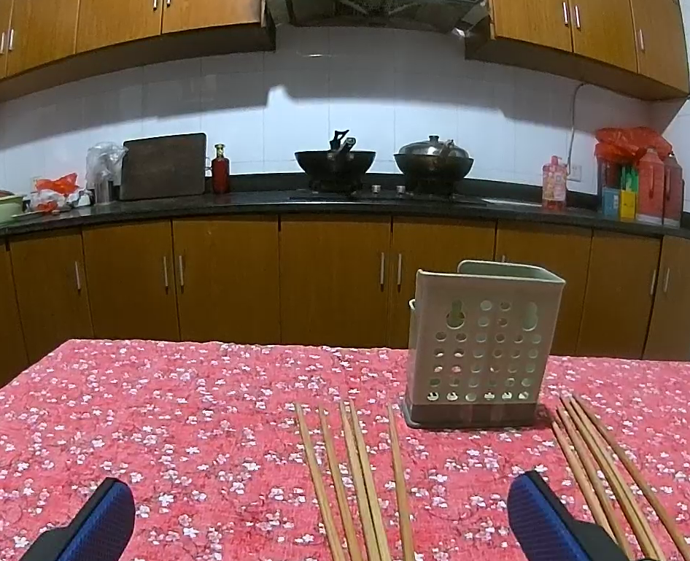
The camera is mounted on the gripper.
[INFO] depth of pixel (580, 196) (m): 2.07
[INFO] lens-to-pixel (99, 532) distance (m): 0.08
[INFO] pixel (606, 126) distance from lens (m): 2.01
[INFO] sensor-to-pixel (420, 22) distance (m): 1.80
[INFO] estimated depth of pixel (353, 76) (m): 1.95
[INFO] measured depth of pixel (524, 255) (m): 1.57
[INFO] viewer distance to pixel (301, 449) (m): 0.35
